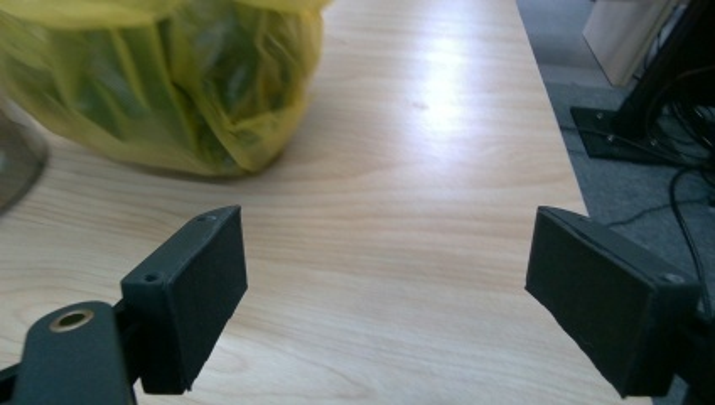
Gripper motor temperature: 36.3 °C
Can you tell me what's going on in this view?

Two dark gripper fingers are held open over a pale wood-grain table. A yellow, see-through plastic bag with something greenish inside sits at the upper left, beside part of a rounded object at the edge. On the right, past the table's edge, there are black cables and a dark metal base on a grey floor.

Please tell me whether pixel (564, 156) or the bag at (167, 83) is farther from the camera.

Pixel (564, 156).

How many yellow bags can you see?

Just one

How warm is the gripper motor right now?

The gripper motor is at 36.3 °C.

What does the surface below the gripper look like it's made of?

Light wood or wood laminate

